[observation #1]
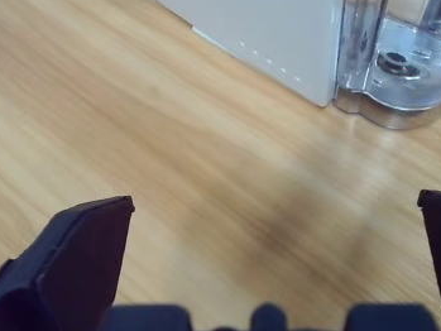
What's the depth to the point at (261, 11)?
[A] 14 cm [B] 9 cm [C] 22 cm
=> C
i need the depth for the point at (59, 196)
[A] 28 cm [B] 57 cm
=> A
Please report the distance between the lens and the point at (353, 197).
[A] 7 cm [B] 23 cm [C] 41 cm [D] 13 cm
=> B
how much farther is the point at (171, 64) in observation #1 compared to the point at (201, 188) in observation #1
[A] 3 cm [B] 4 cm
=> B
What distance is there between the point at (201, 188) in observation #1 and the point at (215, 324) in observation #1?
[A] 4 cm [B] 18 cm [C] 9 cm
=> C
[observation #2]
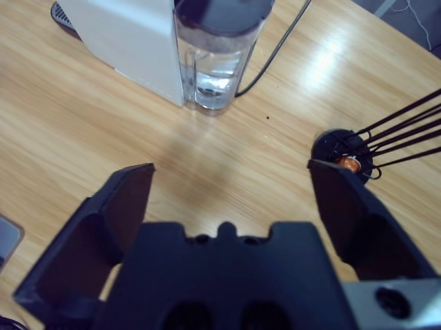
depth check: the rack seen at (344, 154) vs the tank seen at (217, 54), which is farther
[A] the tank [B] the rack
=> B
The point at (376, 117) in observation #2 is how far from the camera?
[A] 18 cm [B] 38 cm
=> B
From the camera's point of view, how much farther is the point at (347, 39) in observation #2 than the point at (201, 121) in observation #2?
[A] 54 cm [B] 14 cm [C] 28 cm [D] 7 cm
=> D
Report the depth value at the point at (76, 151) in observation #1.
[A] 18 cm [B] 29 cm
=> B
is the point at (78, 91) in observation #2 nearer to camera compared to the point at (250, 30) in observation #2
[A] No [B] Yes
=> A
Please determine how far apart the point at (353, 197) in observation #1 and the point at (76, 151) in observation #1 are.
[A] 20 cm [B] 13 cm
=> A
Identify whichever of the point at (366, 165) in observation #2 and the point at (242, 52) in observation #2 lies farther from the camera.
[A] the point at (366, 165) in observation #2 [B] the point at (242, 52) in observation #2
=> A
